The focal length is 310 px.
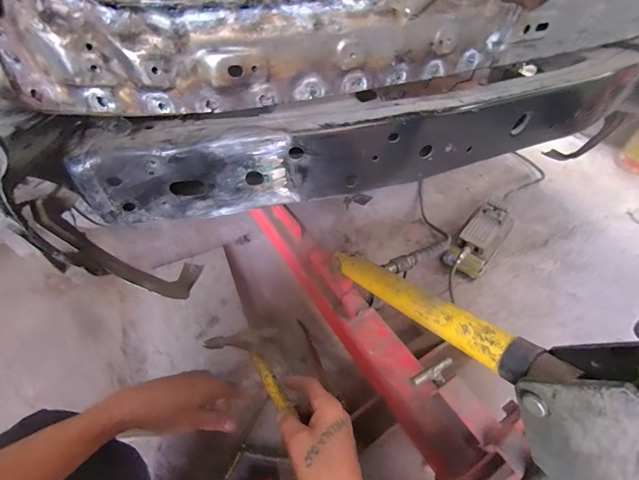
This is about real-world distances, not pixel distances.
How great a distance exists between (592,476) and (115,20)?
64.3 cm

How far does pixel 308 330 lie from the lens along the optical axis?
2.930 feet

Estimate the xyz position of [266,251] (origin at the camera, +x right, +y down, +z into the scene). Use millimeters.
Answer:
(-198, 42, 1161)

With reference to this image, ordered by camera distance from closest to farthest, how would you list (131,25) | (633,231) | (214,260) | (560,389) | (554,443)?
1. (131,25)
2. (560,389)
3. (554,443)
4. (214,260)
5. (633,231)

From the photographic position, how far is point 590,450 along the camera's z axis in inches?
12.34

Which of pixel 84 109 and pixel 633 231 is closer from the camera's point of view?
pixel 84 109

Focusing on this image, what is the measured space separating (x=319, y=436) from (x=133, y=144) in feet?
1.221

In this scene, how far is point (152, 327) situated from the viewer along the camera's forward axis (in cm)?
92.3

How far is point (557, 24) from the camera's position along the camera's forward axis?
0.418 m

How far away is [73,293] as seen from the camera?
1023 mm

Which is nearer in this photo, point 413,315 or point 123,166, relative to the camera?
point 123,166

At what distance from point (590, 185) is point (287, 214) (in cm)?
136.2

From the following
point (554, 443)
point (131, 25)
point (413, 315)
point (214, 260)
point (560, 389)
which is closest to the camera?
point (131, 25)

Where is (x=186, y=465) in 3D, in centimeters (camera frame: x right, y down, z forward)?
(-28.7, 48.5, 67.9)

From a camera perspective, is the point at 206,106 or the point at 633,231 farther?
the point at 633,231

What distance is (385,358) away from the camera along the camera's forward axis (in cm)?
68.7

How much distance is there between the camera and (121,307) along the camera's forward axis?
1.010 m

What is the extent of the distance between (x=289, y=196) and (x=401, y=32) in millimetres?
234

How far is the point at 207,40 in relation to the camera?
29.3 centimetres

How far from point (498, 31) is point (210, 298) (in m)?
0.930

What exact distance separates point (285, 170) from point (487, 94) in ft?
0.914

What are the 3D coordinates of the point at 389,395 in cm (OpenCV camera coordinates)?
(14.9, 33.1, 66.5)

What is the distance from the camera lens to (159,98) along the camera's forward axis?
0.326m
